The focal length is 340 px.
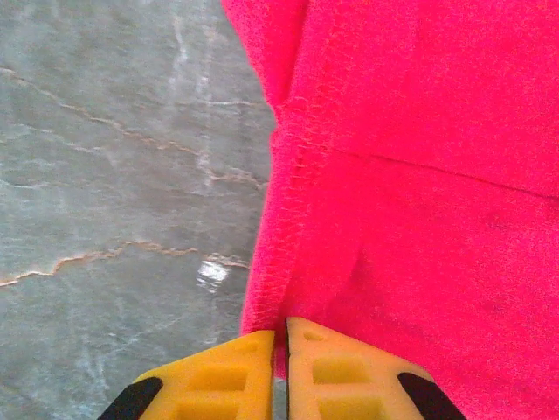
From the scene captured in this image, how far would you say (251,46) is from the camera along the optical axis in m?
0.088

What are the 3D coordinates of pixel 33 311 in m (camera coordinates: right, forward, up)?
(-0.089, 0.125, -0.037)

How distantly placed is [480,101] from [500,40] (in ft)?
0.046

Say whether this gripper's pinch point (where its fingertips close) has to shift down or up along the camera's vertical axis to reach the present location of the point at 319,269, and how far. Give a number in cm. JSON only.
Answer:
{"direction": "up", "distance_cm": 1.9}

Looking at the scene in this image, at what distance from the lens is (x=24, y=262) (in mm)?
122

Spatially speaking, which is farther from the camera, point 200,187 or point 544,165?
point 200,187

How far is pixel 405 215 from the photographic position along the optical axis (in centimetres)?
9.0

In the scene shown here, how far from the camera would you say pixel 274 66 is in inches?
3.33

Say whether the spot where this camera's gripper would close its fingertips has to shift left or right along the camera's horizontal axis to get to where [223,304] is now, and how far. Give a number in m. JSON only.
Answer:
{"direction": "left", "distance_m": 0.018}

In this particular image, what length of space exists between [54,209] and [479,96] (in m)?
0.131

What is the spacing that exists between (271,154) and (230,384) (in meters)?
0.061

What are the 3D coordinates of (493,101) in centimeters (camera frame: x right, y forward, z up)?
(5.2, 8.1, 2.6)

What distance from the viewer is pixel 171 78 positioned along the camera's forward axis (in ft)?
0.333

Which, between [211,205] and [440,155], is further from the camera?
[211,205]

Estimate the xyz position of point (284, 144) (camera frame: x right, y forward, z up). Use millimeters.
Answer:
(2, 83, 16)

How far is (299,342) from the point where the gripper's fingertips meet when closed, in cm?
1.6

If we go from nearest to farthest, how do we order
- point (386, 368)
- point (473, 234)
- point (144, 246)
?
point (386, 368)
point (473, 234)
point (144, 246)

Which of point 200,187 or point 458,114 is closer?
point 458,114

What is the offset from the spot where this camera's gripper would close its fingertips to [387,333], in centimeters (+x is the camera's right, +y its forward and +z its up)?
(3.0, 0.3, 0.0)

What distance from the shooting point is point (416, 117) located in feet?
0.274

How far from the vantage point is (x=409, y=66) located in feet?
0.266

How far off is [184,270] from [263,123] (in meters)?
0.054

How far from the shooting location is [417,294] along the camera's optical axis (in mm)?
93

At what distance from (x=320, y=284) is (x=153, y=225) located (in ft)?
0.187

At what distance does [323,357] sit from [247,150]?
0.060 metres

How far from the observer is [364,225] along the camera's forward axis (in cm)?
9.1

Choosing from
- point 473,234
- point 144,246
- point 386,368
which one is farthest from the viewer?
point 144,246
